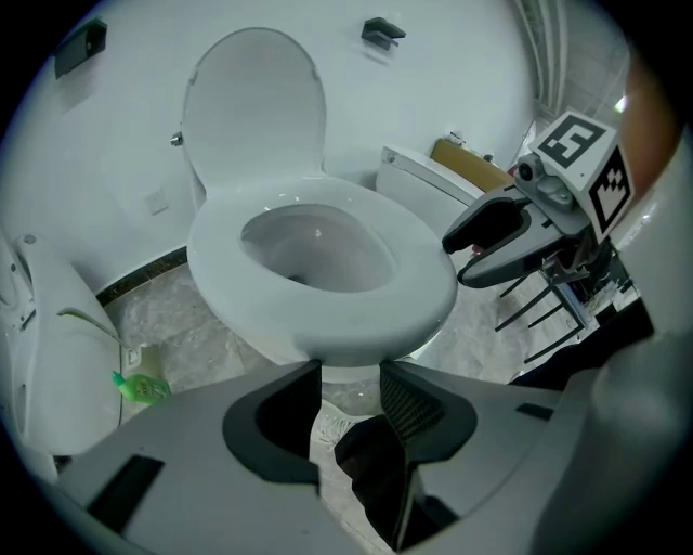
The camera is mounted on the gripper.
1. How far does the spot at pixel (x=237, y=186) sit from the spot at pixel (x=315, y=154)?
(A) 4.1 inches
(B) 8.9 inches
(B) 8.9 inches
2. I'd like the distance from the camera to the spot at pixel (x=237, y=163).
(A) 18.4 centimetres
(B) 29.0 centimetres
(B) 29.0 centimetres
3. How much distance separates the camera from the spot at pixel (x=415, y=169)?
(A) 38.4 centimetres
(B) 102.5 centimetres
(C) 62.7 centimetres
(C) 62.7 centimetres
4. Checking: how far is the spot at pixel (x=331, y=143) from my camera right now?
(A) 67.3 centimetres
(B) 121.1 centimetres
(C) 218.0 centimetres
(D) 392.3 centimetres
(A) 67.3 centimetres
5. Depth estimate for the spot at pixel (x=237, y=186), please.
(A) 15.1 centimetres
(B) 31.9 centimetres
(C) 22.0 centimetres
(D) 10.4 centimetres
(B) 31.9 centimetres
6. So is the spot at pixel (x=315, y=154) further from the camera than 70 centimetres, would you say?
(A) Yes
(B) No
(B) No
